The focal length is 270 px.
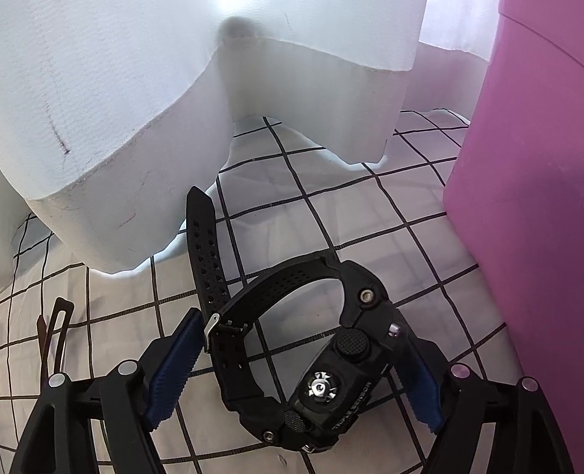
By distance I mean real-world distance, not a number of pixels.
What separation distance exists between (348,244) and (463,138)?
0.16 meters

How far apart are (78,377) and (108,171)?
0.352 ft

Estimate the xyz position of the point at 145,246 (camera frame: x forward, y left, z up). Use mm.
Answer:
(123, 74, -4)

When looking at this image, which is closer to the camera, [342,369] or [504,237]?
[342,369]

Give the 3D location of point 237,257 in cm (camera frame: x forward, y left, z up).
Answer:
(13.5, 2.7, -1.0)

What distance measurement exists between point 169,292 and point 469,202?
0.532 ft

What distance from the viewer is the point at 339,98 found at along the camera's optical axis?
0.448ft

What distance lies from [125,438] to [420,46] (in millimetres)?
267

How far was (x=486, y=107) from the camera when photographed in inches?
3.46

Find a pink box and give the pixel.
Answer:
[556, 213]

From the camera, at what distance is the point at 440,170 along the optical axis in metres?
0.17

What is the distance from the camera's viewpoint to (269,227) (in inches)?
5.71

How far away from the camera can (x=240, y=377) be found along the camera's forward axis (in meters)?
0.09

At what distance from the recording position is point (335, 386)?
6.4 cm

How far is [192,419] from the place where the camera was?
0.09 meters

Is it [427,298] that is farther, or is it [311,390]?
[427,298]

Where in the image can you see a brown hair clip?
[55, 332]

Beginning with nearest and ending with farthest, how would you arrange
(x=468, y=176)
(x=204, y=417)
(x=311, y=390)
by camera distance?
(x=311, y=390)
(x=204, y=417)
(x=468, y=176)

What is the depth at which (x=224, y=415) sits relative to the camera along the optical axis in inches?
3.66
